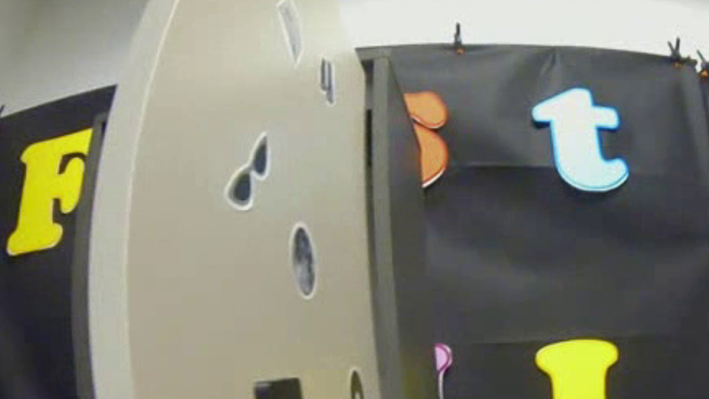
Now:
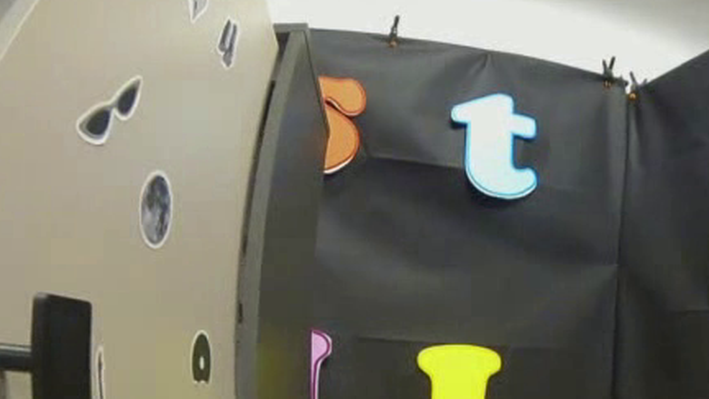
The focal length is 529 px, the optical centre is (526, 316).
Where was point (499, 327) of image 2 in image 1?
[611, 318]
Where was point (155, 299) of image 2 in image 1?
[314, 348]
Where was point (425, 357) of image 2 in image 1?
[543, 355]
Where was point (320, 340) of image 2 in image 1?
[442, 352]
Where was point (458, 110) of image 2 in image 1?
[539, 110]
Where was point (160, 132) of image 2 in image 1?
[292, 184]
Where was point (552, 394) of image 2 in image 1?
[669, 379]
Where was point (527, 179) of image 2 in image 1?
[618, 170]
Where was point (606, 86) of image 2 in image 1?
[676, 67]
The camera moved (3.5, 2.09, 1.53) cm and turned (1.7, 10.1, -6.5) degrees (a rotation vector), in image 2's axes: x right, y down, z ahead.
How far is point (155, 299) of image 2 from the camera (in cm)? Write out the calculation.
Same point in image 1: (314, 348)
Lens distortion: too large to triangulate
Depth by eye ≈ 23.4 cm
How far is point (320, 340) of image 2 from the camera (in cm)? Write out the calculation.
Same point in image 1: (442, 352)
Lens distortion: too large to triangulate
Depth by eye ≈ 85.1 cm
